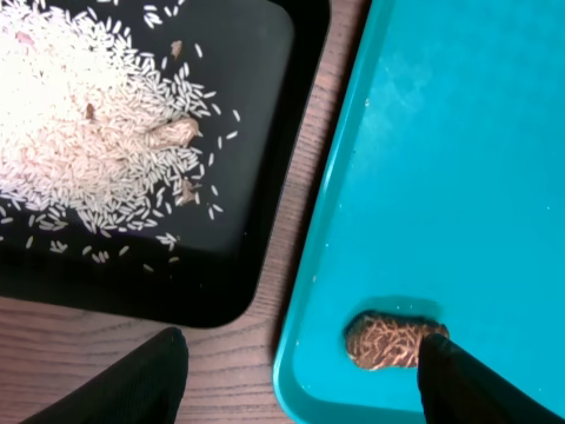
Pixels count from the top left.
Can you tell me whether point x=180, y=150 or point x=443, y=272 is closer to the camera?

Point x=180, y=150

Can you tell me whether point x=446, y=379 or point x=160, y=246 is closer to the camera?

Point x=446, y=379

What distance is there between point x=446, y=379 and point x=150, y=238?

Approx. 186 mm

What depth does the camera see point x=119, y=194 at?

Approx. 218 mm

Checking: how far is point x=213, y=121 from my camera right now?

Approx. 216 mm

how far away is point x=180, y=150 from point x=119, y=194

Approx. 42 mm

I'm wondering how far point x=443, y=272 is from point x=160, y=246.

Approx. 185 mm

